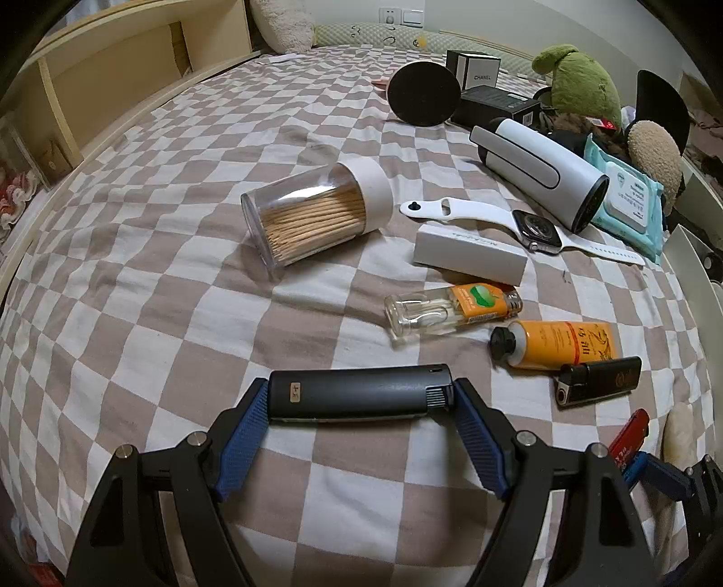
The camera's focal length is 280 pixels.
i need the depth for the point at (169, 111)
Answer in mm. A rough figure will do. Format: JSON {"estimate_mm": 318}
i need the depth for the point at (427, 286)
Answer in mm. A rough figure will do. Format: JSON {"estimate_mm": 152}
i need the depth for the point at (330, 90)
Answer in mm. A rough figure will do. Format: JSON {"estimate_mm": 351}
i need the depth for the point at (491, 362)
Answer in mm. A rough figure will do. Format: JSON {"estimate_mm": 130}
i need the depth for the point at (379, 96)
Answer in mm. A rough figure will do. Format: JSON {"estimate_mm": 345}
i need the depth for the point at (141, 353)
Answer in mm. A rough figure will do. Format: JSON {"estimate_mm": 116}
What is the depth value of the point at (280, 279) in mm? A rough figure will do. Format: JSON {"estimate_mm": 150}
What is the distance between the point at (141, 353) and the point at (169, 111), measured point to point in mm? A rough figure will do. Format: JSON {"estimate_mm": 493}
